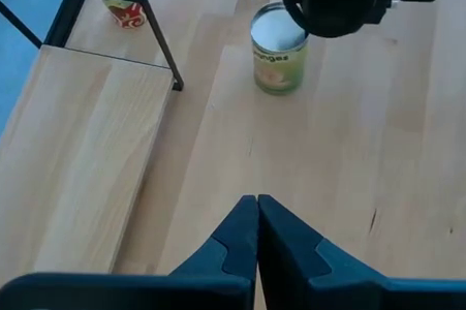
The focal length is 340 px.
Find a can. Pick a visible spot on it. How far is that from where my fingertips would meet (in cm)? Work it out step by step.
Where the fingertips would meet: at (253, 209), depth ≈ 11.0 cm
Can: at (278, 35), depth ≈ 37.8 cm
Forward = object depth − fingertip depth = 37.8 − 11.0 = 26.8 cm
Right of the fingertips ≈ 5.3 cm
Down from the fingertips ≈ -14.9 cm
Distance = √(forward² + right² + down²) = √(26.8² + 5.3² + (-14.9)²) = 31.1 cm
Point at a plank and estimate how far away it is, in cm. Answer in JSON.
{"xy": [51, 206], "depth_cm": 39.9}
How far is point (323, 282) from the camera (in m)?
0.055
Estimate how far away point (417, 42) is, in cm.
46.0
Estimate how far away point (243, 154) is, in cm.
44.0
